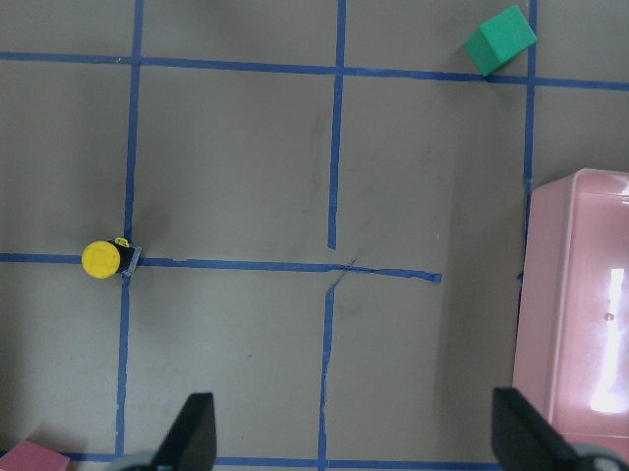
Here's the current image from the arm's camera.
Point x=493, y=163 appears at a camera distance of 0.553 m.
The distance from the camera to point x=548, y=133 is 0.555 m.
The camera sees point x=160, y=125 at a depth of 0.542 m.
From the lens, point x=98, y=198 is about 0.540 m away.
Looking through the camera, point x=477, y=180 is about 0.553 m away.
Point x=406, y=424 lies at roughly 0.551 m from the camera.
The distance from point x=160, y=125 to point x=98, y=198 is 0.114 m.
